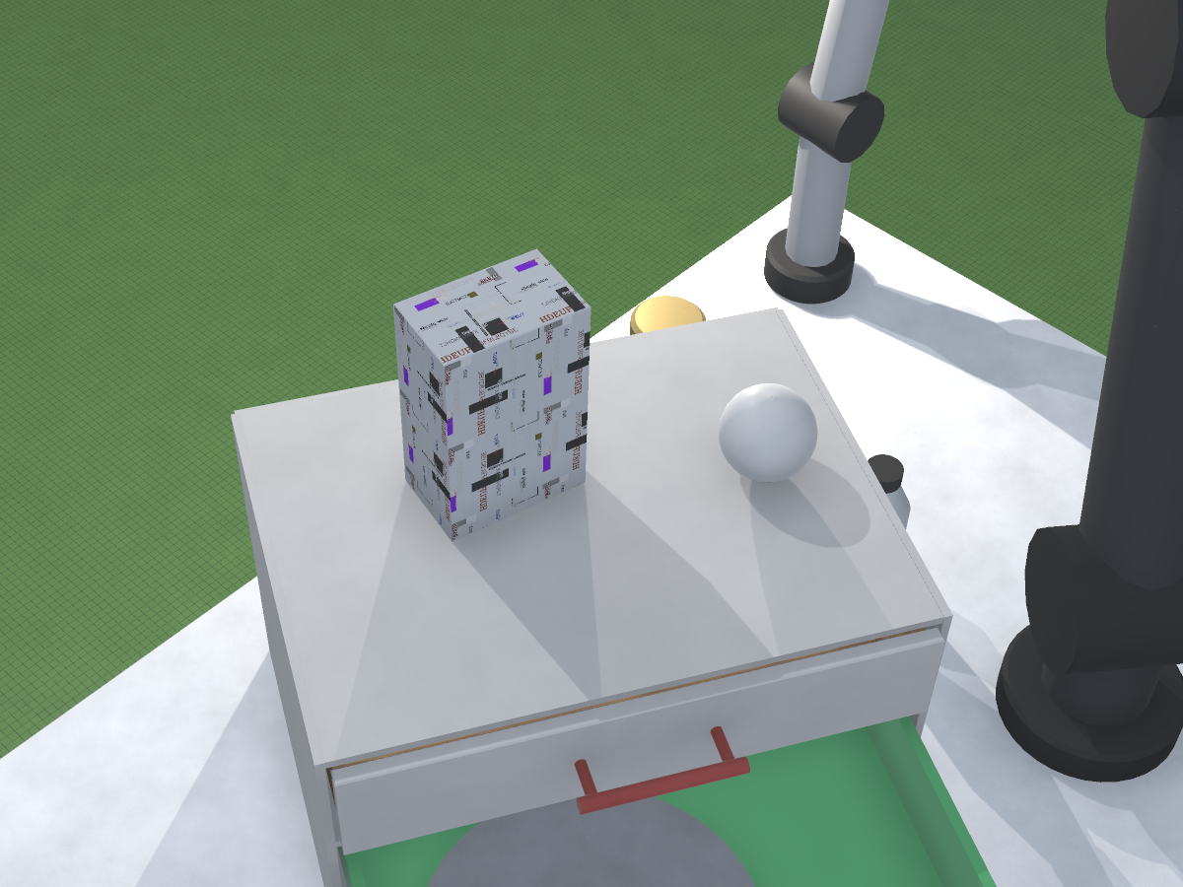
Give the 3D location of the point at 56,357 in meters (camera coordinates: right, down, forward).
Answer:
(-0.790, -0.127, 2.730)

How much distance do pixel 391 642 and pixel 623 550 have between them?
0.166 meters

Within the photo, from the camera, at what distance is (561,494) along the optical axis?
4.094 ft

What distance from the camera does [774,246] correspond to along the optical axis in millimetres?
1795

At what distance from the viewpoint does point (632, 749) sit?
1162 millimetres

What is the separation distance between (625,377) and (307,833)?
412 millimetres

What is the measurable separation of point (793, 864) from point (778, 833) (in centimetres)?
2.6

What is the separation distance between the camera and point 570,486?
49.14 inches

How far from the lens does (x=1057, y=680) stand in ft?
4.630

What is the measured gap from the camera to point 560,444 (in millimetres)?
1212

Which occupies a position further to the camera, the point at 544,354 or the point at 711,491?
the point at 711,491

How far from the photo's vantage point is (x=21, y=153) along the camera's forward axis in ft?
10.051

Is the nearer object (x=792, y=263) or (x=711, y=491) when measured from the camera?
(x=711, y=491)

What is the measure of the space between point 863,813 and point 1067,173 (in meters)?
2.040

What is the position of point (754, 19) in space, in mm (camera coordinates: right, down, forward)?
(299, -779, 3392)

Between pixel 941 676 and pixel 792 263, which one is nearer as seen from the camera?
pixel 941 676

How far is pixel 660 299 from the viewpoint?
1.607 meters

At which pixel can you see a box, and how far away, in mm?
[493,391], 1140 mm
